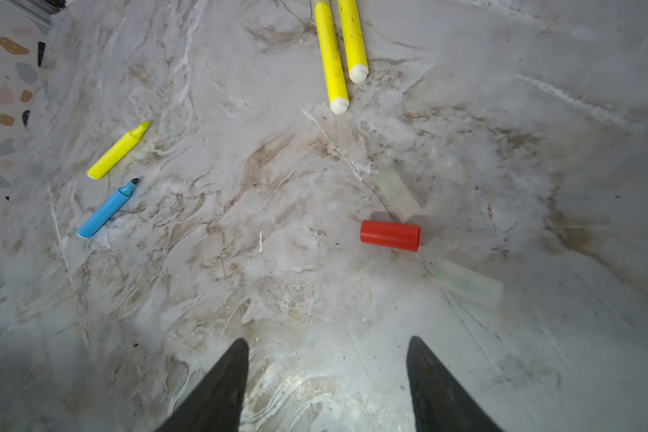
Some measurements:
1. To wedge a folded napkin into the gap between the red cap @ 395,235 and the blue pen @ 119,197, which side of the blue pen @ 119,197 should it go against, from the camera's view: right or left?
Right.
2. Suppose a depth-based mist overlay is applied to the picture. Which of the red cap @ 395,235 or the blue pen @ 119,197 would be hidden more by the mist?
The blue pen.
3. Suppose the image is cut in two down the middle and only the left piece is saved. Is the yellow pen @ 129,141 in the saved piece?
Yes.
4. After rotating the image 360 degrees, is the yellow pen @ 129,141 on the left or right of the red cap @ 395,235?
Left.
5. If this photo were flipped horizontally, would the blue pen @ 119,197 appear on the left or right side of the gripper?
Right.
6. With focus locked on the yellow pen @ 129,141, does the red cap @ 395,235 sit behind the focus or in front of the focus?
In front of the focus.
